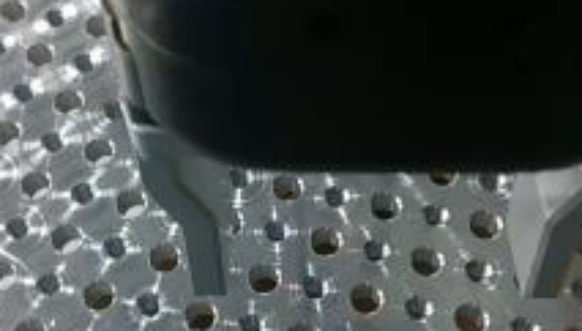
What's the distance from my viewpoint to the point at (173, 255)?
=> Its depth is about 9.1in.
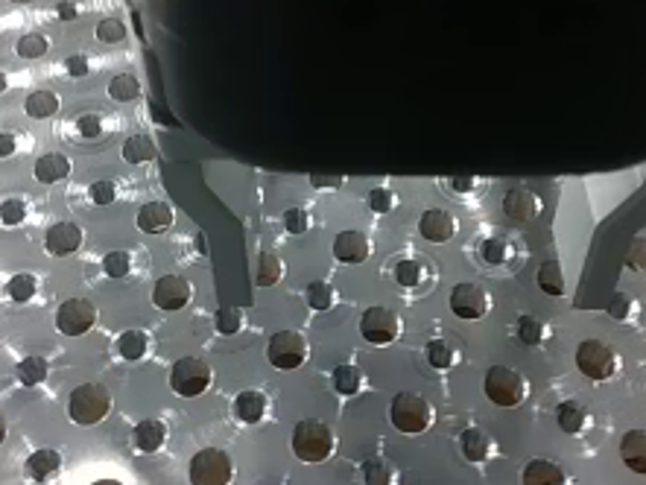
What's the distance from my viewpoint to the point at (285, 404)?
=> Its depth is about 6.9in.
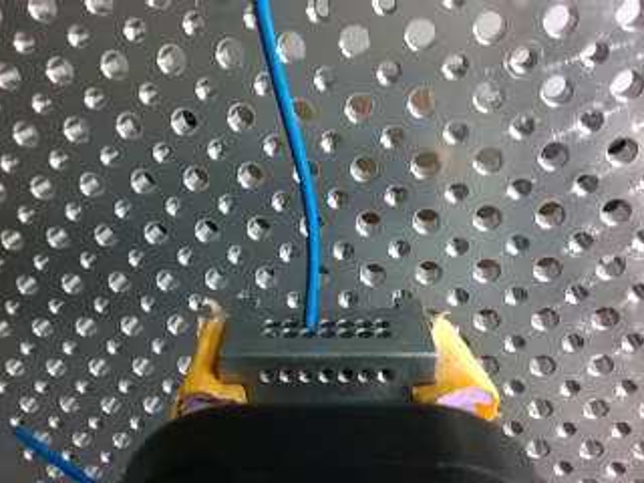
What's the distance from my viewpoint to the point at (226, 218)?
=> Its depth is about 8.7in.
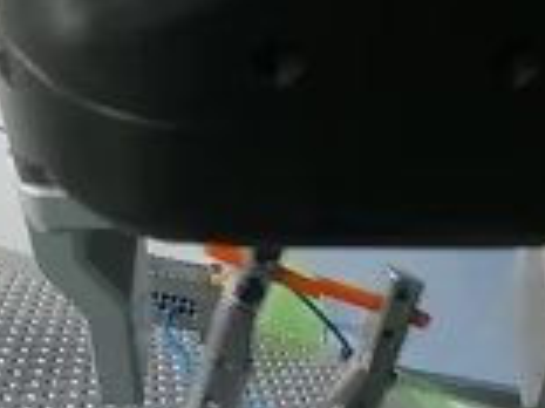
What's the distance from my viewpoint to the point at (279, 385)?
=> Its depth is about 27.3in.
